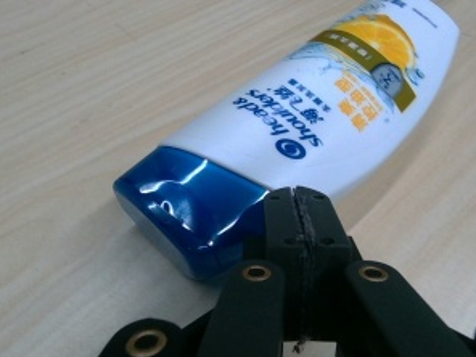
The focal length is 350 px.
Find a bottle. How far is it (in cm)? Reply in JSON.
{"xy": [307, 127], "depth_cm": 12.6}
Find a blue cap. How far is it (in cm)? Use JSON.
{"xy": [192, 205], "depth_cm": 11.1}
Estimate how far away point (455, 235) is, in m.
0.14
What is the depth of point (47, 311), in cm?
11.5
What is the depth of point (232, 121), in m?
0.12
